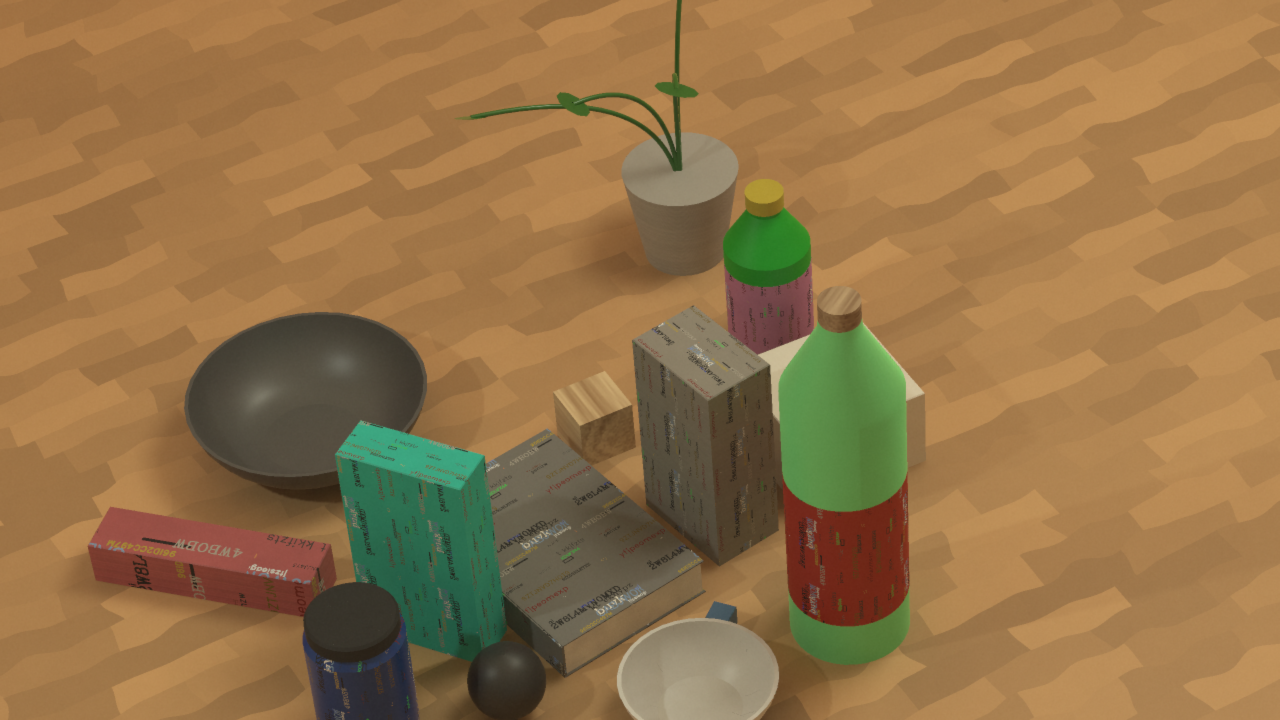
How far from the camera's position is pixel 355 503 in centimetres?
248.9

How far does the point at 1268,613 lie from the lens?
2537mm

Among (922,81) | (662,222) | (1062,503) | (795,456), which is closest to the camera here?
(795,456)

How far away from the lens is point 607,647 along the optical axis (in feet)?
8.367

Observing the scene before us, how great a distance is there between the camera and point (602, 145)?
2.994 meters

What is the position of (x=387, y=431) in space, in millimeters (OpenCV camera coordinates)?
(-179, 51, 2477)

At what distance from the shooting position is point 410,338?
2823 mm

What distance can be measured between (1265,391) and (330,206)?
0.801 meters

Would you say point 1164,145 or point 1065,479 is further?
point 1164,145

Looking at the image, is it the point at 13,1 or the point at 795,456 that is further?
the point at 13,1

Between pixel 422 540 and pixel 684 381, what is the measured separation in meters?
0.220

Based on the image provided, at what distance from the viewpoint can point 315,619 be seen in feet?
7.979

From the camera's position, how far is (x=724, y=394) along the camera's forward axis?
2.503 metres

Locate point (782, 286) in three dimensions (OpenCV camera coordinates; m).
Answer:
(0.110, -0.057, 2.691)

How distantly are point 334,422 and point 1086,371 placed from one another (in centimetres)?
59.2

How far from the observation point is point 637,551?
8.460ft

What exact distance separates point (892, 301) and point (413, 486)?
53.6 centimetres
